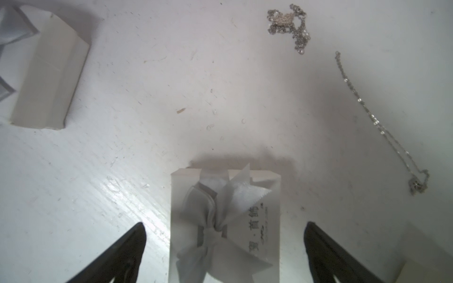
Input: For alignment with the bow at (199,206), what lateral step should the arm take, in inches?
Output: Left by 0.7 inches.
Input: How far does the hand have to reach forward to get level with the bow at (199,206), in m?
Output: 0.010 meters.
